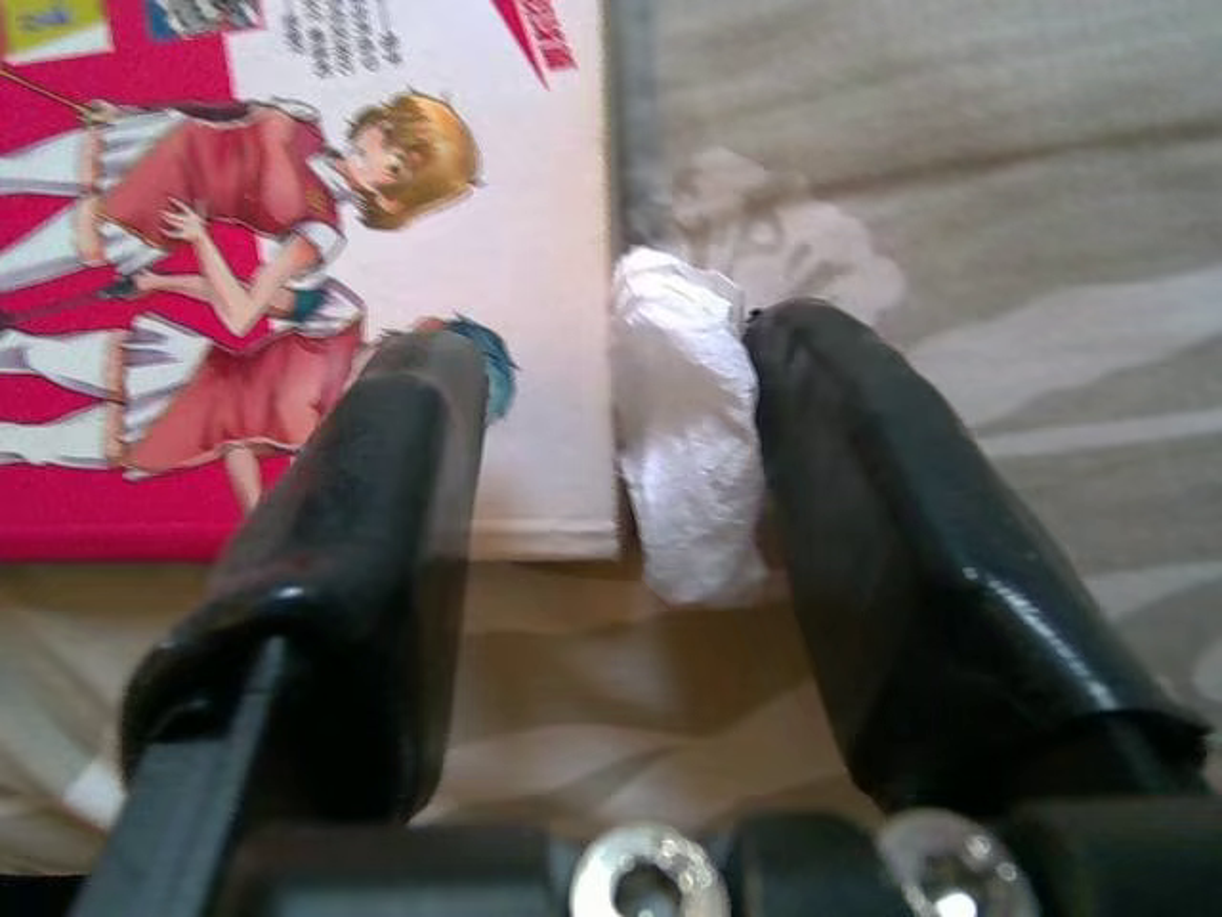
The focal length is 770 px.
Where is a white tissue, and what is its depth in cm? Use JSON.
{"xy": [680, 363], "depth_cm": 10.6}
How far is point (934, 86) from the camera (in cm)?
11.2
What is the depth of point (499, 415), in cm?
11.8
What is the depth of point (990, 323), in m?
0.110
